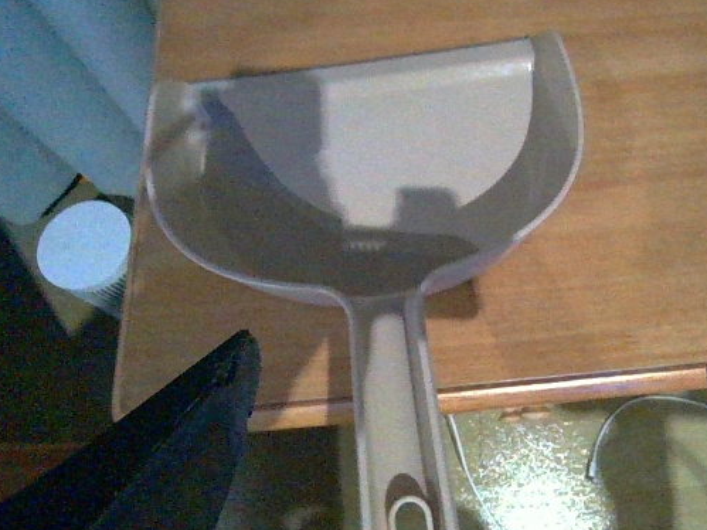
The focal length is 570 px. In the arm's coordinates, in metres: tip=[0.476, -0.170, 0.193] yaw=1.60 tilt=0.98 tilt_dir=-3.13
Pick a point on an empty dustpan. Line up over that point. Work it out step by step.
Empty dustpan: at (364, 173)
Where the gripper would land: (442, 433)
Gap right in the image ≈ -0.043 m
Gap up in the image ≈ 0.152 m
Image right, in the arm's axes = (cos(yaw), sin(yaw)) = (cos(1.60), sin(1.60)) = (-0.029, 1.000)
Image up, in the arm's axes = (-sin(yaw), cos(yaw)) = (-1.000, -0.029)
Move = gap right × image right + gap up × image up = -0.043 × (-0.029, 1.000) + 0.152 × (-1.000, -0.029) = (-0.151, -0.047) m
New position = tip + move = (0.476, -0.170) + (-0.151, -0.047) = (0.325, -0.217) m
Length of the move = √((-0.151)² + (-0.047)²) = 0.158 m
Lined up to begin with (within 0.02 m)? 0.158 ≥ 0.02, so no
